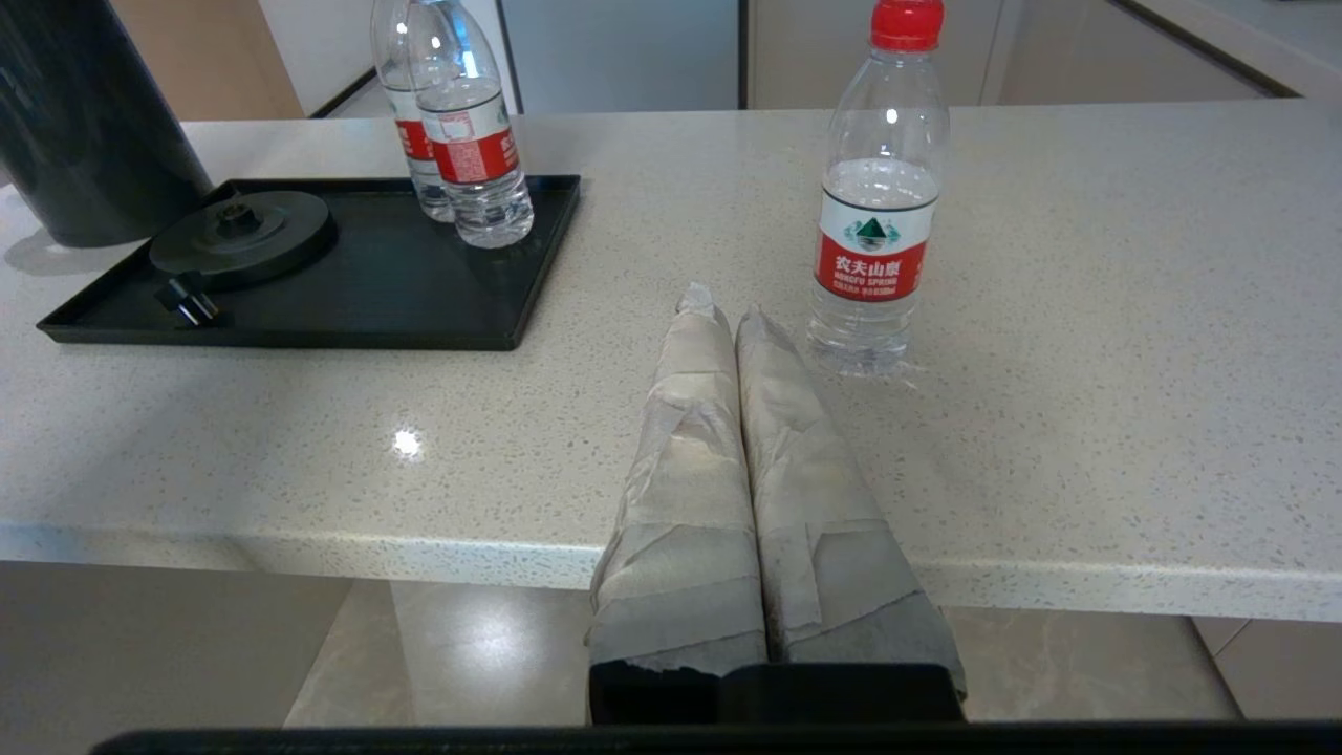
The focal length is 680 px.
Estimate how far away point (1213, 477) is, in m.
0.354
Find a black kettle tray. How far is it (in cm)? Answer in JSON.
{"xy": [403, 289], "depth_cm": 51.2}
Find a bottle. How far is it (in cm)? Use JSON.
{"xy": [892, 119], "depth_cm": 32.3}
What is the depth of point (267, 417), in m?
0.417
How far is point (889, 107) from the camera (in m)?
0.321
